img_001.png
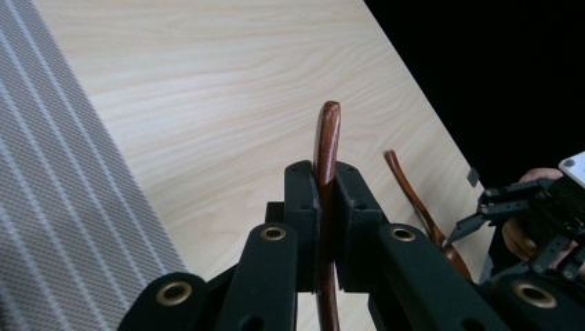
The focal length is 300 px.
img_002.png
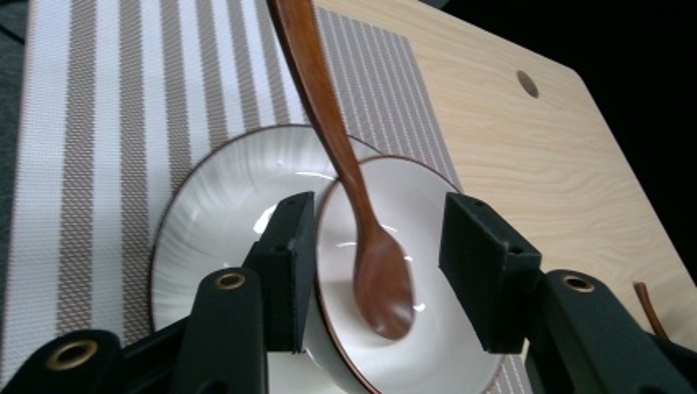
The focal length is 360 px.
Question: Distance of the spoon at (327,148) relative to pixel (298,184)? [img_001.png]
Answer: about 14 mm

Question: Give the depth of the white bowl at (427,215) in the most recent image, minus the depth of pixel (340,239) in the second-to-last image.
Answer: 118 mm

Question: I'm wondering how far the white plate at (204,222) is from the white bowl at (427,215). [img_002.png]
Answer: about 119 mm

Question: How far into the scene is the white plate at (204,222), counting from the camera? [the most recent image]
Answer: about 180 mm

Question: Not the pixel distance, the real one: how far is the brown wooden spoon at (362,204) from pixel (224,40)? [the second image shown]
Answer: about 176 mm

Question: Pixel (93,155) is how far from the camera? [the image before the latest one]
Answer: about 186 mm

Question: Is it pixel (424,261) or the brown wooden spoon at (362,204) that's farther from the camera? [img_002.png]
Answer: pixel (424,261)

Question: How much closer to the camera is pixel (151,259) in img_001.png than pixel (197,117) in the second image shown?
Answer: 33 mm

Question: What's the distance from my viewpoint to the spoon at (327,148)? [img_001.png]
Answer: about 92 mm

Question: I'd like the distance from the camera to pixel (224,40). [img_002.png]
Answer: about 251 mm

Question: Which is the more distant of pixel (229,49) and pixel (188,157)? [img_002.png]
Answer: pixel (229,49)

